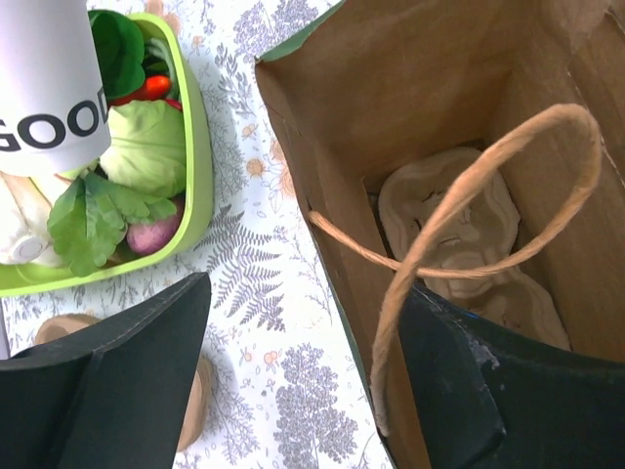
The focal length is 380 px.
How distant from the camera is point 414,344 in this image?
122mm

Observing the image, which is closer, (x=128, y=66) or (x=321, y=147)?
(x=321, y=147)

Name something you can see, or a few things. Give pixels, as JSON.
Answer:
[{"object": "rope handle", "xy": [430, 254]}]

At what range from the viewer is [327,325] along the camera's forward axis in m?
0.40

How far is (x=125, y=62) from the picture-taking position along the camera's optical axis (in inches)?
16.26

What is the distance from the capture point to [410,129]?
26.2cm

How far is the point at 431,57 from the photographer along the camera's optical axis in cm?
18.6

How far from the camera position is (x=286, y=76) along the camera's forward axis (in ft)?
0.51

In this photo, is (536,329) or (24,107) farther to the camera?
(536,329)

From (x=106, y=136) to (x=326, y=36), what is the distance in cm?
14.2

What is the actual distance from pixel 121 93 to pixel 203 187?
0.423ft

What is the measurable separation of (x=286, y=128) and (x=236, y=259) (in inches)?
11.51

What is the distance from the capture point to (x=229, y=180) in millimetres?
445

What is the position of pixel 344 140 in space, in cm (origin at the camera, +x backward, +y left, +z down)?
(-24.0, -2.5, -6.1)

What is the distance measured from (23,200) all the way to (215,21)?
302mm

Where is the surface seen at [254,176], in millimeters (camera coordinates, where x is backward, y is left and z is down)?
(-436, 57, -70)

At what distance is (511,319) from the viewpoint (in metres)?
0.33

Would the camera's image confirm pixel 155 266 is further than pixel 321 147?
Yes
